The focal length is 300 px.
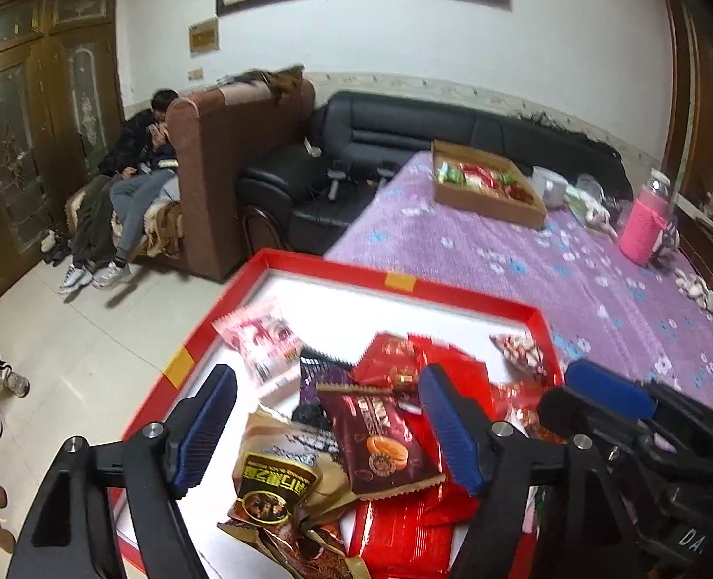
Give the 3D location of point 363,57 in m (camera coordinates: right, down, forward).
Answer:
(0.079, -1.345, 1.401)

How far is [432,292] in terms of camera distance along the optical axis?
25.4 centimetres

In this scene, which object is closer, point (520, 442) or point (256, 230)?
point (520, 442)

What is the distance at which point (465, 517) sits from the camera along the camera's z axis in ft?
0.366

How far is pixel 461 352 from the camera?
19.2 cm

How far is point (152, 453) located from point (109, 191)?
1920 mm

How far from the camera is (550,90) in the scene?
1.172 m

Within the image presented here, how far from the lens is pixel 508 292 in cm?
30.3

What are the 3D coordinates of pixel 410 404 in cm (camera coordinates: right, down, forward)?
(3.1, 6.4, 16.1)

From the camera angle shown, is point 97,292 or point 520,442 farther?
point 97,292

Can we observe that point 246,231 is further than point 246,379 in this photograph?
Yes

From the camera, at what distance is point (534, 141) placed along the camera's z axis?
122.3 centimetres

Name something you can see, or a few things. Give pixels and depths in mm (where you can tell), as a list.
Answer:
- gold-brown packet [287, 496]: 99 mm
- red tray [392, 278]: 256 mm
- pink bottle [645, 225]
- pink packet [257, 338]: 189 mm
- brown cookie packet [382, 447]: 127 mm

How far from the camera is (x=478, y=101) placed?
1.367 meters

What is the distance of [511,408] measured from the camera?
0.159 meters

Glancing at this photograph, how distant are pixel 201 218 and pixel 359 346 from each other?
121.3cm

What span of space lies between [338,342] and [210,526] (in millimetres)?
157

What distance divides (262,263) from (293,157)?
1.256m
